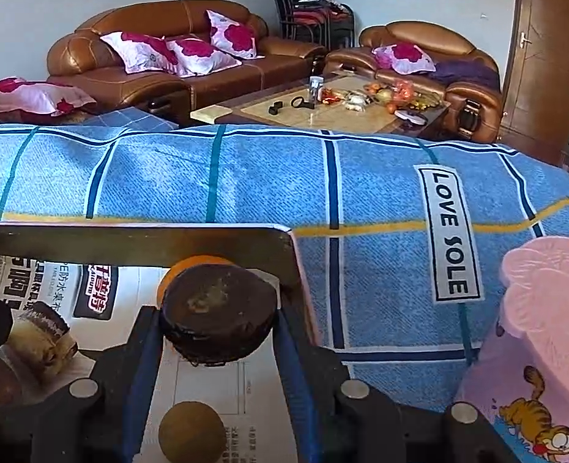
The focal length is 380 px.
Which sits closer to the camera, pixel <296, 43> or pixel <270, 19>, in this frame?
Answer: pixel <296, 43>
What's the camera depth reading for pixel <273, 403> (millimeters)? Number only.
Answer: 159
Estimate how far from the lens pixel <407, 119> is. Use millimeters. Number only.
Answer: 1537
camera to pixel <130, 424> distance pls
Use millimeters. Number only.
Answer: 68
So how far is pixel <407, 119> from pixel <130, 424> (millimeters)? Number only.
Answer: 1663
